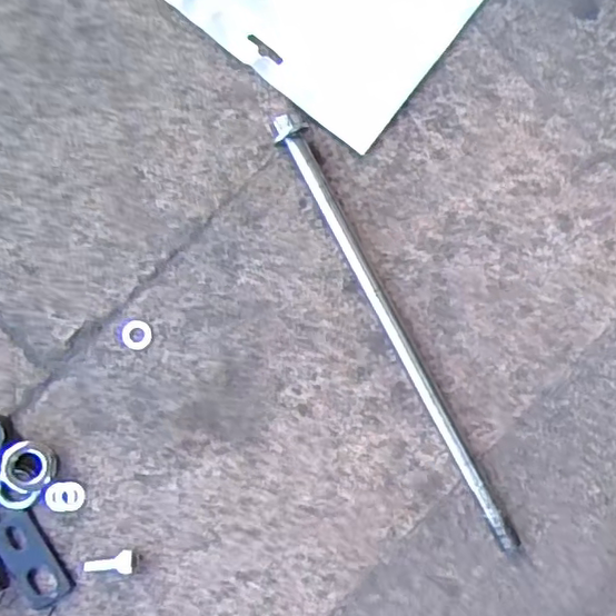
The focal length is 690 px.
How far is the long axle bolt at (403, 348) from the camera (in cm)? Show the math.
Opposite edges: (279, 116), (519, 544)
Real size ≈ 27.0 cm
Size in the image = √((519 − 279)² + (544 − 116)²) = 491 px
Depth = focal length × real size ÷ size in the image = 690 × 27.0 ÷ 491 = 37.9 cm
